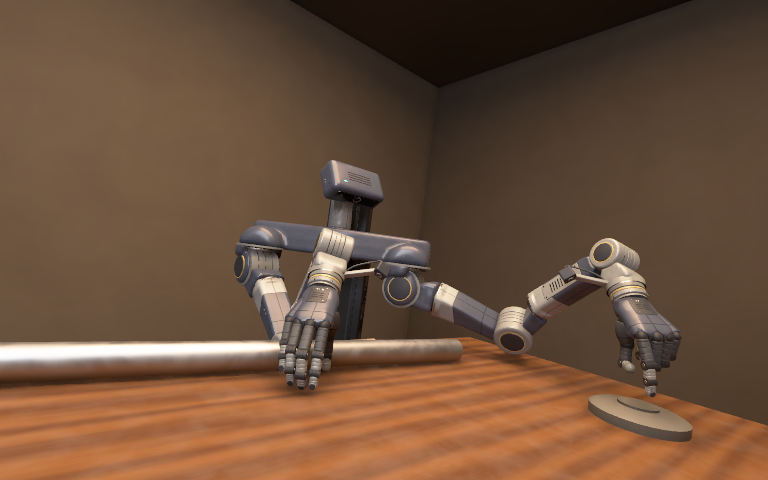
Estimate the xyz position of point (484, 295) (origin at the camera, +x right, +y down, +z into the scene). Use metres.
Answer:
(0.765, 0.422, 2.875)

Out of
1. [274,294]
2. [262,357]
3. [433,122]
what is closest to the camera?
[262,357]

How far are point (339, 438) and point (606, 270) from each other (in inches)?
23.24

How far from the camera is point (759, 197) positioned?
5.915 ft

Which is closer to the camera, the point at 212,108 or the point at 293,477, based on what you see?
the point at 293,477

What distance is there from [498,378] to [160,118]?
2219mm

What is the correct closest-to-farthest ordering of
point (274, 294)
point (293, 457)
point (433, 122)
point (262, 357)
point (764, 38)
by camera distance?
point (293, 457) → point (262, 357) → point (274, 294) → point (764, 38) → point (433, 122)

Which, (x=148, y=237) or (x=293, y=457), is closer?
(x=293, y=457)

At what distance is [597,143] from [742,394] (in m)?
1.509

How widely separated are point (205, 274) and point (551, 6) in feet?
8.755

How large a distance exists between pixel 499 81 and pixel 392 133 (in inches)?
37.30

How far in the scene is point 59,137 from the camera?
6.047ft

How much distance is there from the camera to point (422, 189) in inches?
137.03

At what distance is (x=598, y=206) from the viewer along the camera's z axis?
2.343m

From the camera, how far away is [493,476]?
15.66 inches

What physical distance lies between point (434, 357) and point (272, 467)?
1.653 ft

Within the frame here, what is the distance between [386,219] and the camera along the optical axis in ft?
10.554

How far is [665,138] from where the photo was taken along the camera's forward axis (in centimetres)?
212.3

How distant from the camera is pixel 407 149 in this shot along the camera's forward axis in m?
3.336

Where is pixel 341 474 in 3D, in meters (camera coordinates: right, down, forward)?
(-0.041, 0.227, 0.365)

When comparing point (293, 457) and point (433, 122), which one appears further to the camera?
point (433, 122)

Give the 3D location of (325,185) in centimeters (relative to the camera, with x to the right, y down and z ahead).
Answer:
(-15.9, -14.8, 103.0)

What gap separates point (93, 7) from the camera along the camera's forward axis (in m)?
1.903
